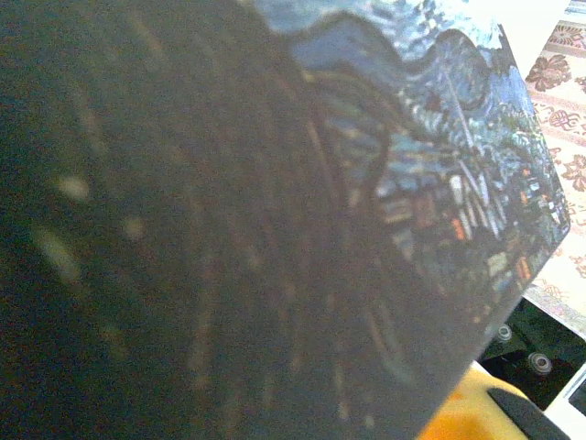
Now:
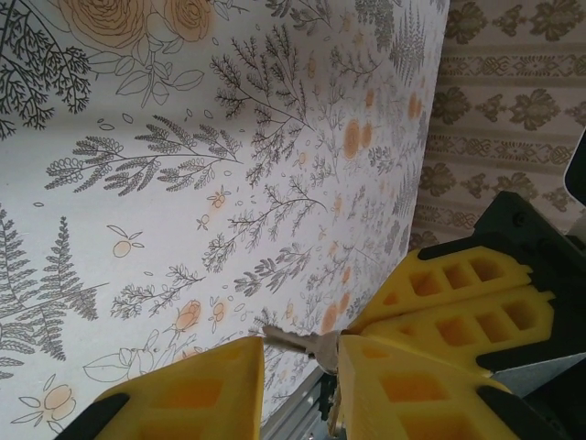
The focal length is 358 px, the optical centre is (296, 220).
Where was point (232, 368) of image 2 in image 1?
on the gripper
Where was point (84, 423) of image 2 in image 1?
on the gripper
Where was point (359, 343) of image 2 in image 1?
on the gripper
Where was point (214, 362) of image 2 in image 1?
on the gripper
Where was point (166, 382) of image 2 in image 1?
on the gripper
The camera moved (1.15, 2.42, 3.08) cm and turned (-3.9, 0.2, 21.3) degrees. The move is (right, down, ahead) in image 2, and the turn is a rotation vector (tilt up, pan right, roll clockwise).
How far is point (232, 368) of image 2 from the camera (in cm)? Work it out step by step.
In image 1: it moves with the camera, so can't triangulate
Depth by eye ≈ 7.3 cm
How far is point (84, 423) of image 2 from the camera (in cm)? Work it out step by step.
In image 1: it moves with the camera, so can't triangulate
Depth by eye ≈ 5.5 cm
